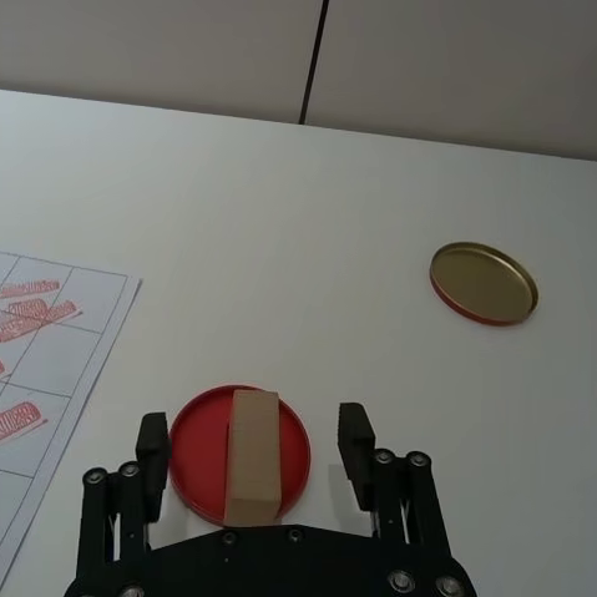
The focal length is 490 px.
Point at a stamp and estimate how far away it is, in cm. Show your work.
Pixel: (253, 468)
Edge pixels: (228, 457), (279, 459)
Apparent size = sqrt((279 - 228)^2 + (459 - 457)^2) = 51 px
Real size: about 1.9 cm
Depth = focal length * real size / apparent size = 490 * 1.9 / 51 = 18.3 cm
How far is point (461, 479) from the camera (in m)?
0.231
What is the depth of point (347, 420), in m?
0.163
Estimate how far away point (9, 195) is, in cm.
31.6
